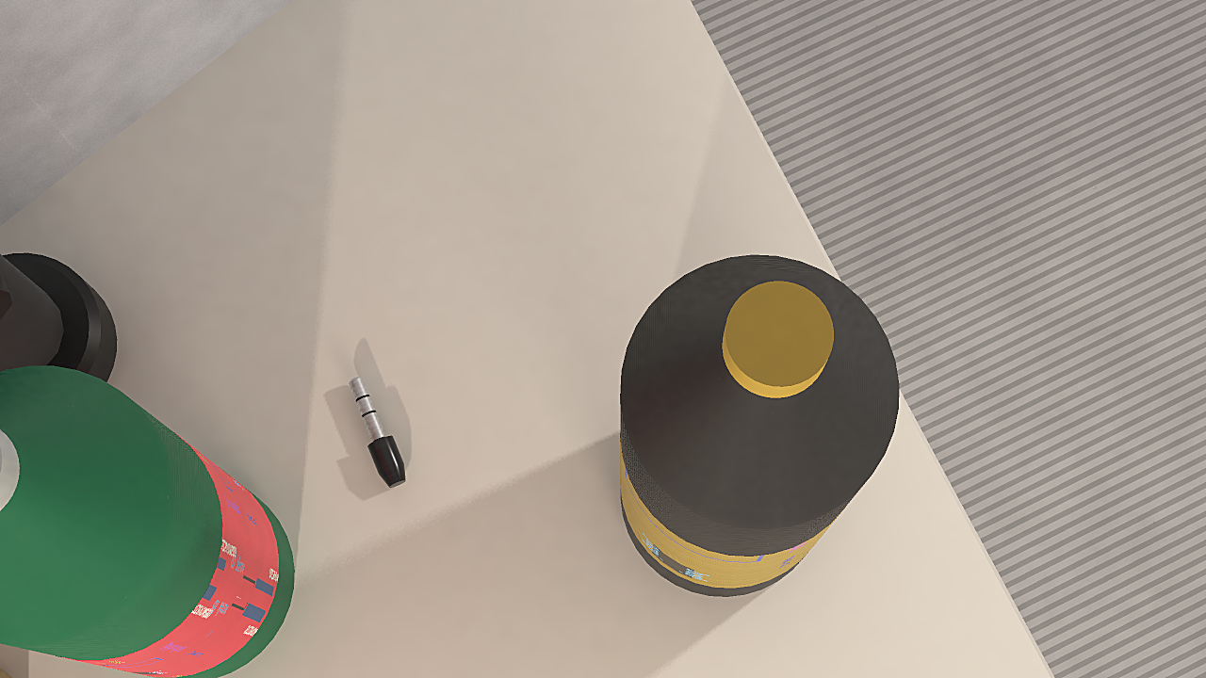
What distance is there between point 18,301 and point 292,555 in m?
0.16

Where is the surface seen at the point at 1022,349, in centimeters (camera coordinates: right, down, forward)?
(36.1, 0.9, 167.3)

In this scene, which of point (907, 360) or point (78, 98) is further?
point (907, 360)

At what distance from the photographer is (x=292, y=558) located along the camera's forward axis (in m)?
0.83

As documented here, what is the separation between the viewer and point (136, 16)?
0.80m

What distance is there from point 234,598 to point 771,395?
0.880 ft

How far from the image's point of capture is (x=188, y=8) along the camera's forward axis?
0.83m

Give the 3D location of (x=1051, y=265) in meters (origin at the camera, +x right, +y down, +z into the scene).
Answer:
(0.389, -0.064, 1.689)

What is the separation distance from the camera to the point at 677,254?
0.86 metres

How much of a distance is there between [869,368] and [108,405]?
0.23 m

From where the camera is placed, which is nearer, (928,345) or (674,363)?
(674,363)

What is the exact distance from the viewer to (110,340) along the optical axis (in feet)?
2.76

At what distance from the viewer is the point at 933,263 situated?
1691mm

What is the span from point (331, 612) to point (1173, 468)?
1.01m

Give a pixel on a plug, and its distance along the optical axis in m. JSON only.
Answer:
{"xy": [381, 442], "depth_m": 0.834}

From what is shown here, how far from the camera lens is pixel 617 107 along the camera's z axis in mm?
879

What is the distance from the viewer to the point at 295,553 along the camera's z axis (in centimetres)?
83.6
